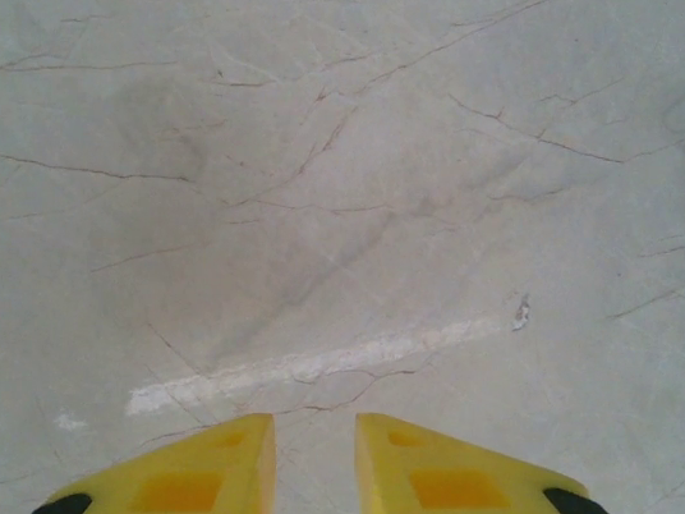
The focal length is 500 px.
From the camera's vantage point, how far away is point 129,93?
0.111m

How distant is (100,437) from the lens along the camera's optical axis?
12.7 centimetres

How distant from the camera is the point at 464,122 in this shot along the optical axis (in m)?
0.136

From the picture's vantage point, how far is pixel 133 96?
111 millimetres

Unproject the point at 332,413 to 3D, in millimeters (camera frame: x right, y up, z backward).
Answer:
(-3, -45, -145)

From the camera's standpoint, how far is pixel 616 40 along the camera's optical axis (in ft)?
0.469

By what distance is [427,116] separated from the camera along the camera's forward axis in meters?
0.132

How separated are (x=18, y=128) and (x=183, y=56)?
0.040 m

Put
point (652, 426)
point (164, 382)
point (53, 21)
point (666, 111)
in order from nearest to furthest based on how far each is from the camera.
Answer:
point (53, 21) → point (164, 382) → point (666, 111) → point (652, 426)

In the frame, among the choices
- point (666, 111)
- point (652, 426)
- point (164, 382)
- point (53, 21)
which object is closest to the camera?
point (53, 21)

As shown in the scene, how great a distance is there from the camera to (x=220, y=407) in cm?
13.4

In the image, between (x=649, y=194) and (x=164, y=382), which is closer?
(x=164, y=382)

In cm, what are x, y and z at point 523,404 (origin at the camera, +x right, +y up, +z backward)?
(5.7, -4.7, -16.4)

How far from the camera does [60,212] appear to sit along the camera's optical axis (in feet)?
0.368

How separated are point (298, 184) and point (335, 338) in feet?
0.143

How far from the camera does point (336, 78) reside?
0.405 feet

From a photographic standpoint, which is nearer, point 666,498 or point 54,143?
point 54,143

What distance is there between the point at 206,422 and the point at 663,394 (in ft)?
0.509

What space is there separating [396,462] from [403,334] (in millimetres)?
75

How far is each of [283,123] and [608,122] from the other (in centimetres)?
9.6

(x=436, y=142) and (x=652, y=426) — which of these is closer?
(x=436, y=142)

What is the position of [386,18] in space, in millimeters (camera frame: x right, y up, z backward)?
(11, 59, -123)

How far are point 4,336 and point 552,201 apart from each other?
0.150m
